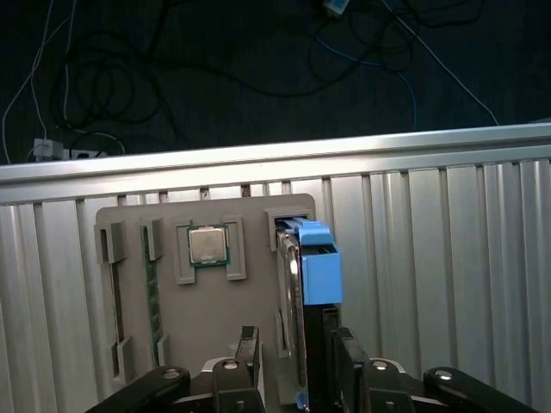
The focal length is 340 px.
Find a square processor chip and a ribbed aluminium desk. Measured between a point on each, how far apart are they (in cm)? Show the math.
Square processor chip: pixel (207, 245), depth ≈ 31.3 cm
Ribbed aluminium desk: pixel (430, 285), depth ≈ 34.6 cm
Difference in the image plane ≈ 22.6 cm
Depth difference = 34.6 − 31.3 = 3.3 cm
Distance = √(difference in the image plane² + depth difference²) = √(22.6² + 3.3²) = 22.8 cm
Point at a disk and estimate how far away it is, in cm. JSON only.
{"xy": [309, 275], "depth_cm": 17.7}
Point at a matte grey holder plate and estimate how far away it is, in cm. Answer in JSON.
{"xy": [250, 301], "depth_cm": 32.7}
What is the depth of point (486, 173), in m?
0.345
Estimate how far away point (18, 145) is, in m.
1.131
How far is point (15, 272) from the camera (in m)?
0.323
